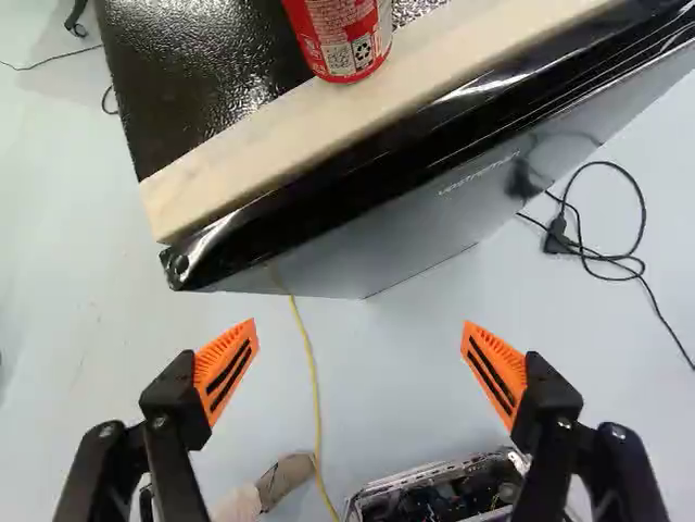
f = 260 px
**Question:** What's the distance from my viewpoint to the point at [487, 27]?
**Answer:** around 15.7 centimeters

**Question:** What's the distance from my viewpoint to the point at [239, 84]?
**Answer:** around 18.6 centimeters

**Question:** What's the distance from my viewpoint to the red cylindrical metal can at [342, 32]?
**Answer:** around 13.2 centimeters

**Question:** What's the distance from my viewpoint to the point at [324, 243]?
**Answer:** around 20.8 centimeters

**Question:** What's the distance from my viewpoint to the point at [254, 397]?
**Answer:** around 96.1 centimeters

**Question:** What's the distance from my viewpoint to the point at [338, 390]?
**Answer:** around 91.6 centimeters

